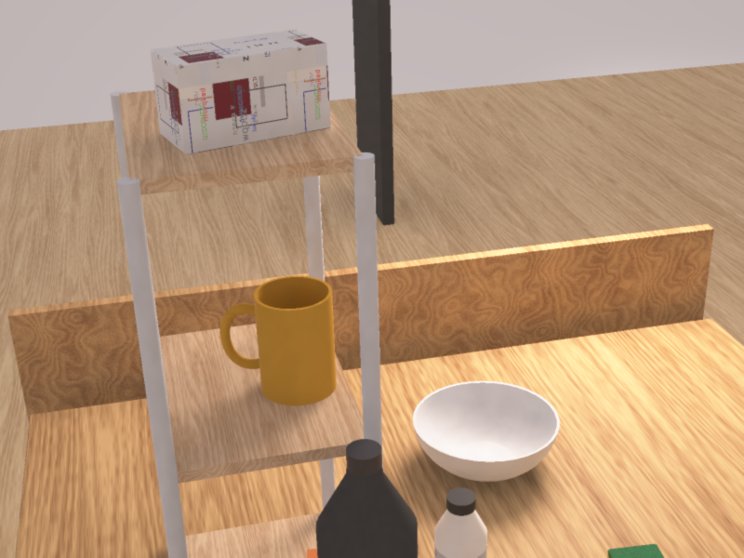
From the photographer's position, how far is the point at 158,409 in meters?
0.878

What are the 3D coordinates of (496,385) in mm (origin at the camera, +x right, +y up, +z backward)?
(169, -145, -1447)

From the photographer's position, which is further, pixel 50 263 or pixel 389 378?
pixel 50 263

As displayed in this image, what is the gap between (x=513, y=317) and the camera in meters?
1.696

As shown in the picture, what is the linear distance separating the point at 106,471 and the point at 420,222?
2784 millimetres

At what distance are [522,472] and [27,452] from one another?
2.175 ft

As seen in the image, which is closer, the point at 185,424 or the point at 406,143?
the point at 185,424

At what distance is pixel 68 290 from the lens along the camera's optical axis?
3.630m

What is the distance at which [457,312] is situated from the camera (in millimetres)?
1669

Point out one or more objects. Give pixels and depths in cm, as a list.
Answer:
- bowl (485, 430): 144.1 cm
- box (241, 89): 85.2 cm

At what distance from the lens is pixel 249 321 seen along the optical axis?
1.592 metres

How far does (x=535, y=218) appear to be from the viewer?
4097mm

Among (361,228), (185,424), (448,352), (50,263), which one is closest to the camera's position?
(361,228)

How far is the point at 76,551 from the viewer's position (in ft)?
4.113

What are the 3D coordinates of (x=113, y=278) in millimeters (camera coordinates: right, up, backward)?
(-898, 2, -3708)

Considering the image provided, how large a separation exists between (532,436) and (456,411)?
109mm

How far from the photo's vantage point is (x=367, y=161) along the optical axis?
0.831 meters

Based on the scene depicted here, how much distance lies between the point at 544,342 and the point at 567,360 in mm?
63
